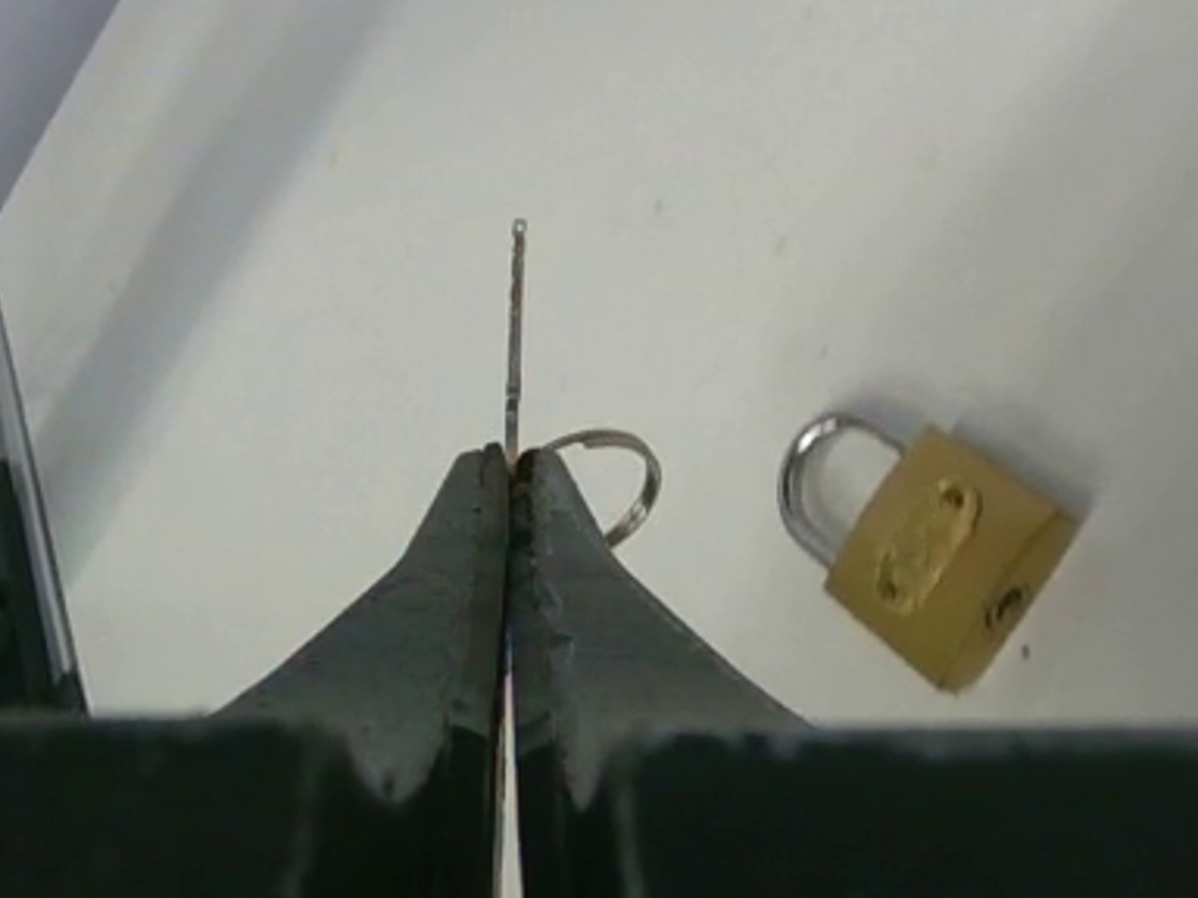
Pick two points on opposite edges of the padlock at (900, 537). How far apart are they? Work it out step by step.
True size ≈ 3.6 cm
Endpoints: (848, 610), (967, 446)
Size in pixels = √((967 − 848)² + (610 − 446)²) = 203 px
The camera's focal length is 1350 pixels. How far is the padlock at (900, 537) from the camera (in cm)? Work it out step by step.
Depth = focal length × true size ÷ size in pixels = 1350 × 3.6 ÷ 203 = 23.9 cm
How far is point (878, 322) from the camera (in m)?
0.274
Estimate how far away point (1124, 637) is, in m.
0.217
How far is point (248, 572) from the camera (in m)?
0.420
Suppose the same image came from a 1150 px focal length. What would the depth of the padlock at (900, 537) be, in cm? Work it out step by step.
Depth = focal length × true size ÷ size in pixels = 1150 × 3.6 ÷ 203 = 20.4 cm
